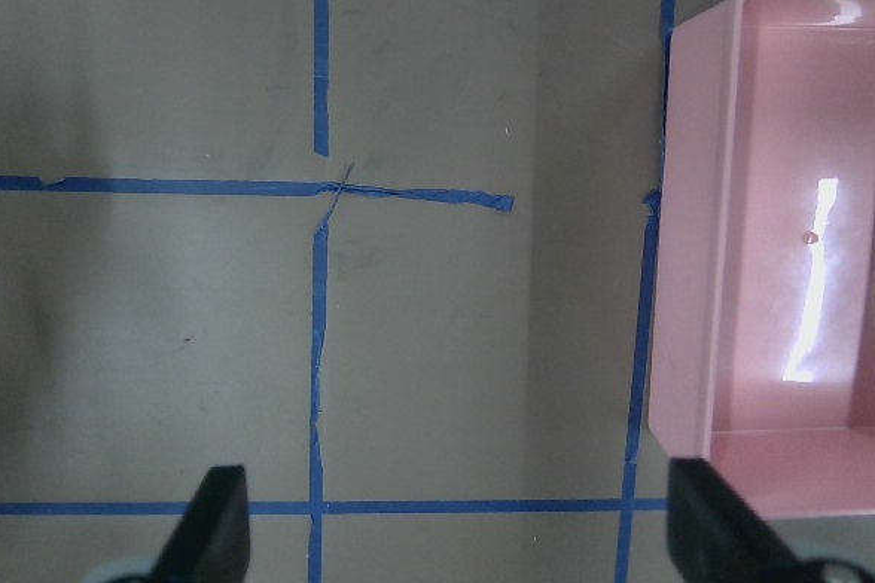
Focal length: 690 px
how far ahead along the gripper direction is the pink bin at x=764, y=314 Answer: Something like 0.347 m.
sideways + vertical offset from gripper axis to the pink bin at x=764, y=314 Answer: Move the gripper 0.251 m to the right and 0.041 m down.
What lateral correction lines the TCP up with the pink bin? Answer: Maybe 0.251 m to the right.
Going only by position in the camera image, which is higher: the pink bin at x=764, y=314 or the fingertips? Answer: The pink bin at x=764, y=314 is higher in the camera image.
